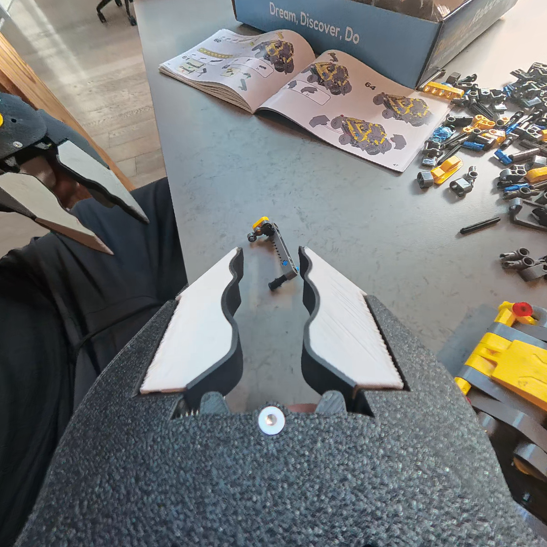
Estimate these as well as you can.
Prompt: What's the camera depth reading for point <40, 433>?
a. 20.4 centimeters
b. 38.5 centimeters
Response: a

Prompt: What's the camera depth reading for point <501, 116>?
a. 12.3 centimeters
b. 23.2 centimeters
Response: b

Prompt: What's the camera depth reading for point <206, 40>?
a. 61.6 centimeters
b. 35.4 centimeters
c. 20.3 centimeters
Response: b

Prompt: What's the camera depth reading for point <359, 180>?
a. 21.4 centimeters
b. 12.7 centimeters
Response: a

